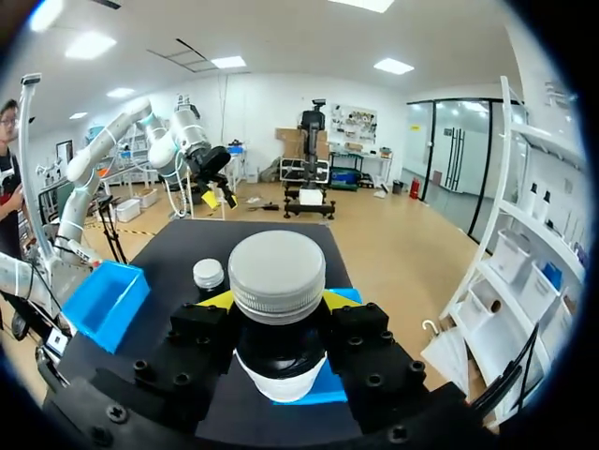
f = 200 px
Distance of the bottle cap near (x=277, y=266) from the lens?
I'd estimate 3.1 inches.
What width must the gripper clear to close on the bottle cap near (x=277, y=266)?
About 1.5 inches, judging by the image.
